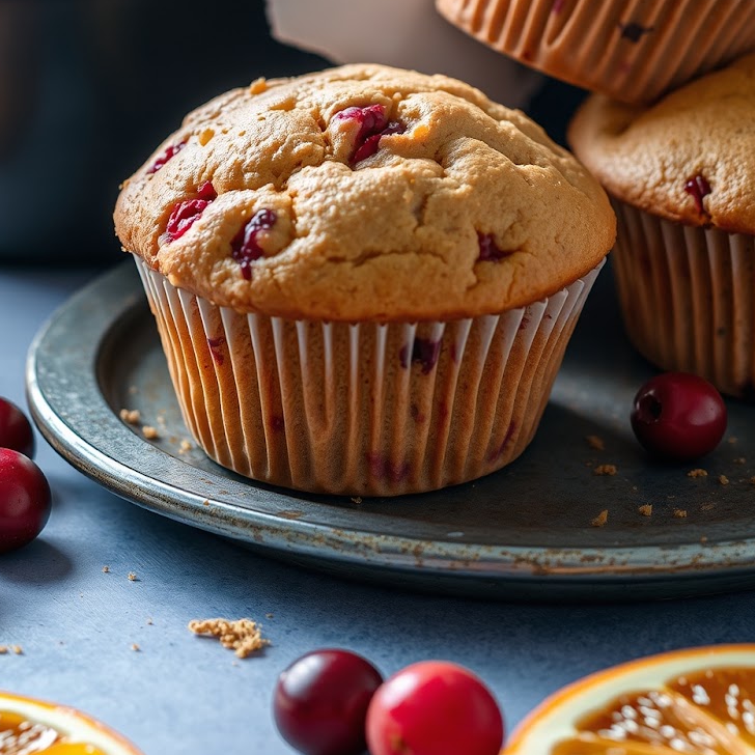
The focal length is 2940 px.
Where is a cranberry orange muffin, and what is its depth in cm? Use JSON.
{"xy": [365, 276], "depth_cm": 40.9}
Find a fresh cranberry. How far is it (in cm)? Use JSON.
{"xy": [436, 730], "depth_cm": 36.7}
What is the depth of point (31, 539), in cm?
42.2
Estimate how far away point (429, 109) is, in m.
0.432
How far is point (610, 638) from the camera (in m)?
0.399
